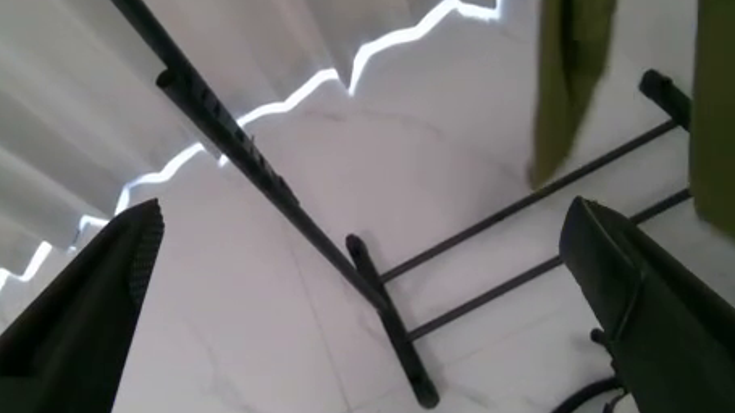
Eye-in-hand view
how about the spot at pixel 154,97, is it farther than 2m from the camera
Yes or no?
No.
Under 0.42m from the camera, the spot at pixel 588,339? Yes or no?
No.
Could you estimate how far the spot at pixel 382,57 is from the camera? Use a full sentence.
The distance between the lens and the spot at pixel 382,57 is 1.47m.
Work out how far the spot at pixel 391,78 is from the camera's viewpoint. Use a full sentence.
From the viewpoint of this photo, the spot at pixel 391,78 is 1.42m away.
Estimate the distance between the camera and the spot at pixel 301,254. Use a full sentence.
The spot at pixel 301,254 appears at a camera distance of 1.24m.
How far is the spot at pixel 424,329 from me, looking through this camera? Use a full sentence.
The distance from the camera to the spot at pixel 424,329 is 1.06m.
